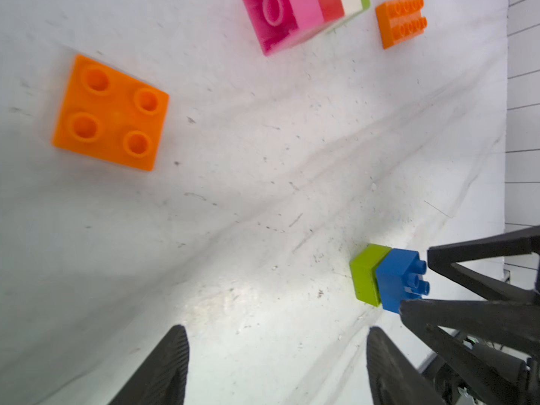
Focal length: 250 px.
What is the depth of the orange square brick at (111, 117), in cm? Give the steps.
Real size ~ 3.1 cm
Edges: (100, 159), (124, 73)
Size in the image = sqrt((124 - 100)**2 + (159 - 73)**2) = 89 px
Distance = focal length * real size / size in the image = 250 * 3.1 / 89 = 8.7 cm
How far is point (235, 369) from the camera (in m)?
0.14
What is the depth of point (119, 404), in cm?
6.2
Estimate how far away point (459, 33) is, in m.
0.33
